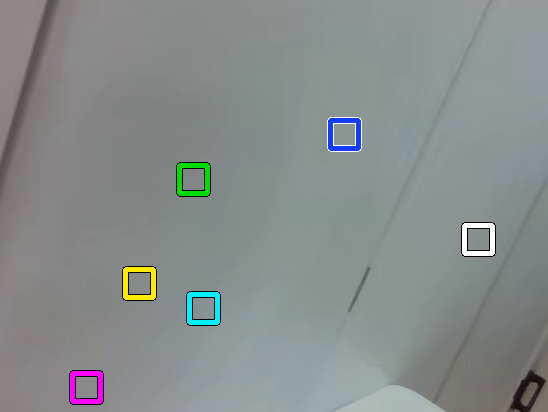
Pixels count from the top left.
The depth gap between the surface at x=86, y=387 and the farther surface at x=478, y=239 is 446 millimetres.
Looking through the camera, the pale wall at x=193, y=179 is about 426 millimetres away.
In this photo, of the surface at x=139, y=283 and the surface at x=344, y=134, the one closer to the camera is the surface at x=139, y=283.
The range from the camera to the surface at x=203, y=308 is 497 millimetres.
